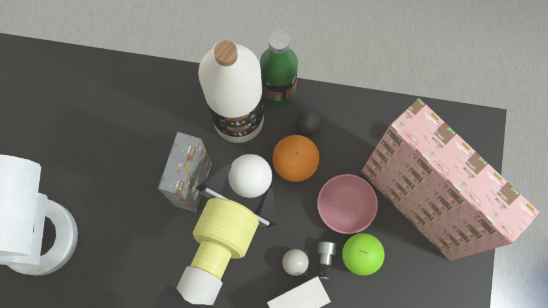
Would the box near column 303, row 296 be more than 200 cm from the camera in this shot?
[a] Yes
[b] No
b
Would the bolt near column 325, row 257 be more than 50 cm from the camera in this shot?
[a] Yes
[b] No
a
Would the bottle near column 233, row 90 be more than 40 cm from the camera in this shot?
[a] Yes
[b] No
a
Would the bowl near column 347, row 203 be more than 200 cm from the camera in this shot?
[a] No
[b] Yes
a
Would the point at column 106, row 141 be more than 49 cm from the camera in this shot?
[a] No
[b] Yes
b
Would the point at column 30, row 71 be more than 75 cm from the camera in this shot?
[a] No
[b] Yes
b
